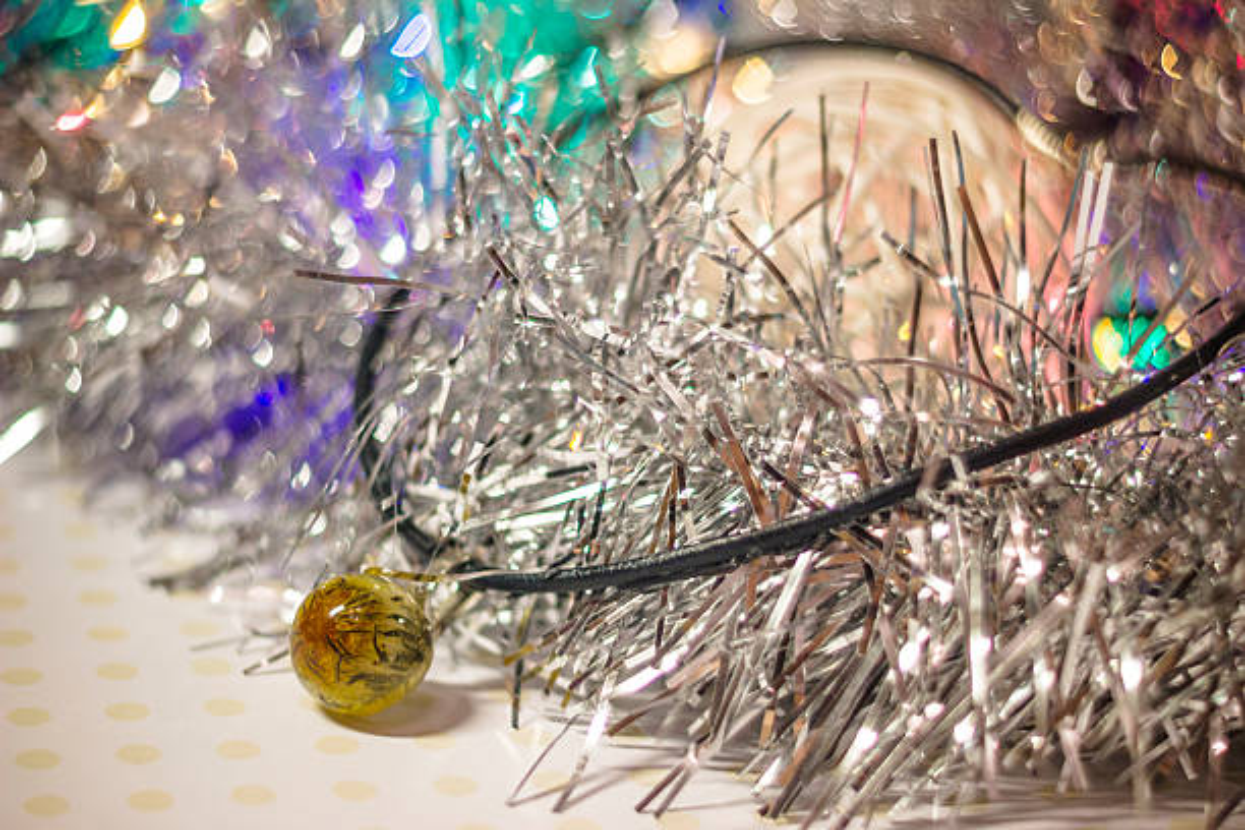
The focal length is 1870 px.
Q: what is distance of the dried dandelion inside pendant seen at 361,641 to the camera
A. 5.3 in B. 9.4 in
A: B
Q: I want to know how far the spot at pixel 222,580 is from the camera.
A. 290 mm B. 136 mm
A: A
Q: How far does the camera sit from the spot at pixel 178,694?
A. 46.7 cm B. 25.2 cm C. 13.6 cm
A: B
